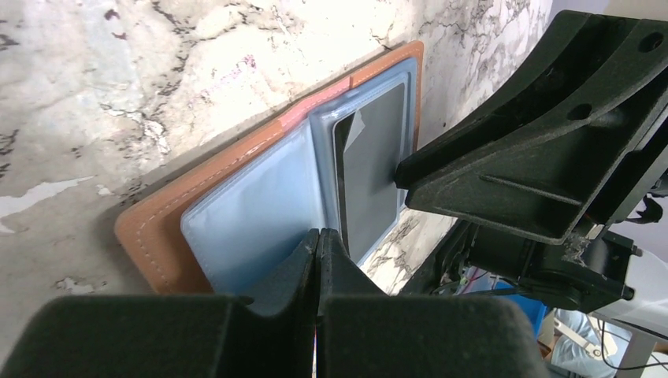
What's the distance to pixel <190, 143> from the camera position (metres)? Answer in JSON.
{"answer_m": 0.097}
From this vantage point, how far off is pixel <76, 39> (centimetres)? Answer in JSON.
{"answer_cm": 7.0}
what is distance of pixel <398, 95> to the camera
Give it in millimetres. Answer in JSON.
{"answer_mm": 168}
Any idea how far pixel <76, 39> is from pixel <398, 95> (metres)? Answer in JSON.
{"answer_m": 0.130}
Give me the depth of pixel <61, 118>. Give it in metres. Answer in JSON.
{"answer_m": 0.072}
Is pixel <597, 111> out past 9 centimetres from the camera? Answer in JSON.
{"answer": true}
